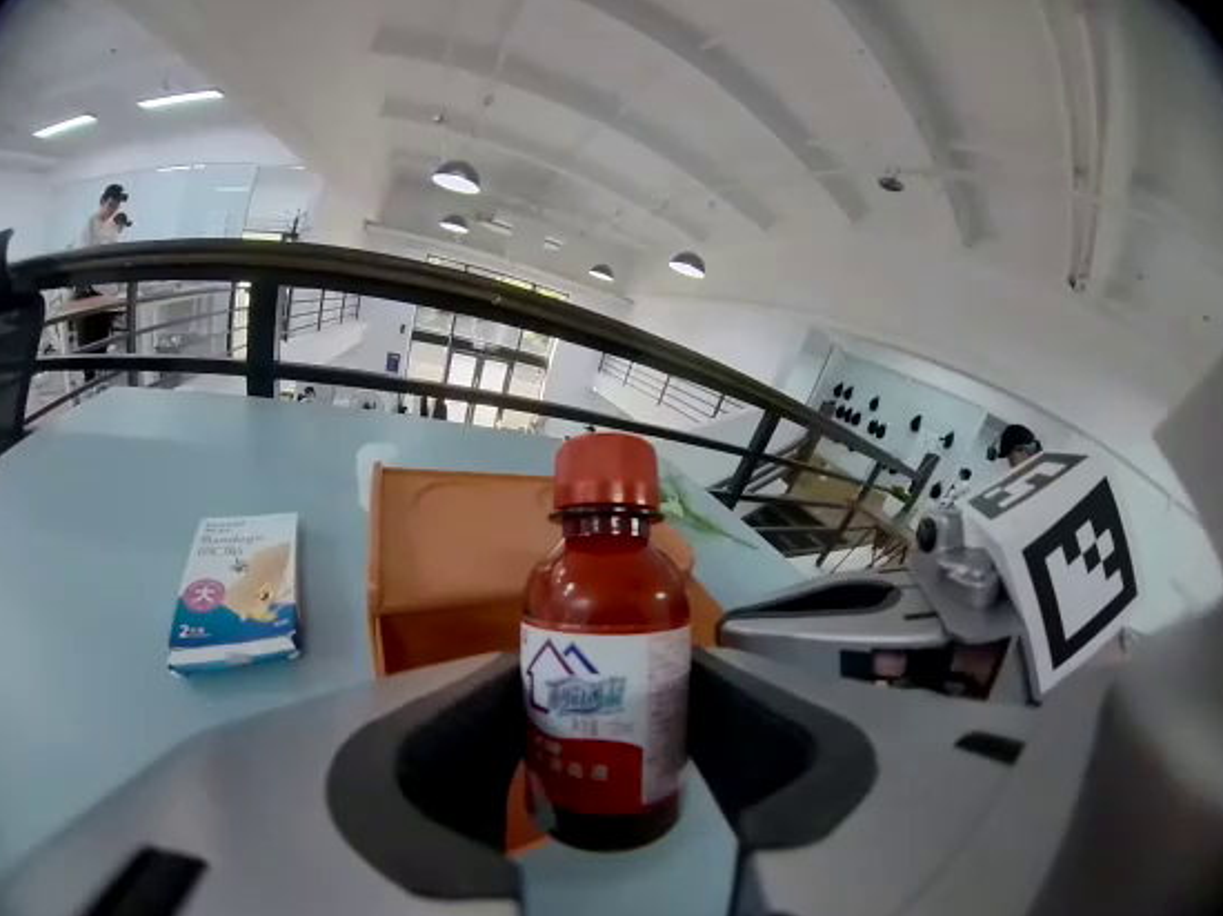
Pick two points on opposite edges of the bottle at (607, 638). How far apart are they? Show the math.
Physical size ~ 4.2 cm
Edges: (519, 638), (690, 638)
Size in the image = 690 - 519 = 171 px
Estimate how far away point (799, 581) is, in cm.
47.3
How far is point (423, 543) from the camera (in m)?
0.20
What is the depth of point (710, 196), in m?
3.65
